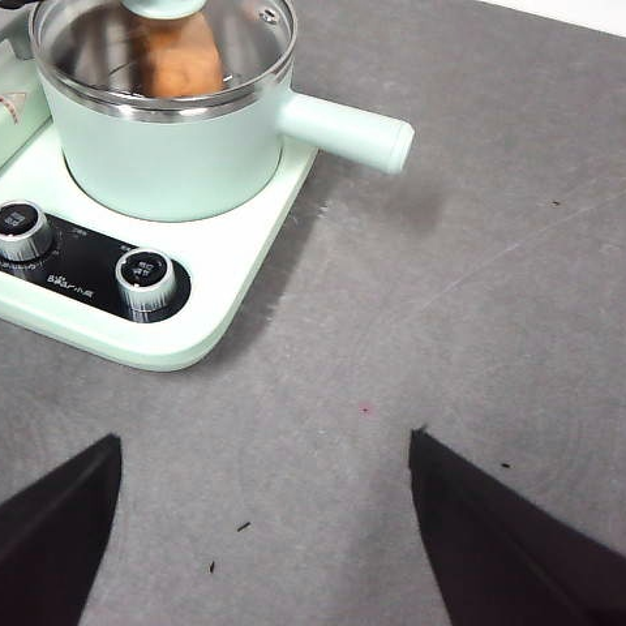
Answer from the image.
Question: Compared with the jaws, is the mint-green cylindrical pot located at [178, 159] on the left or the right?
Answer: left

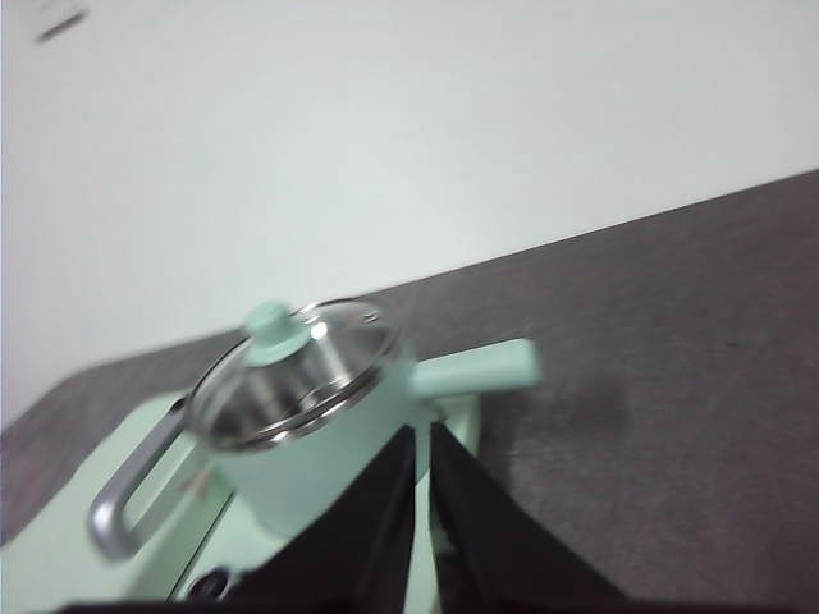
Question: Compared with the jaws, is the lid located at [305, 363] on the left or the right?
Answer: left

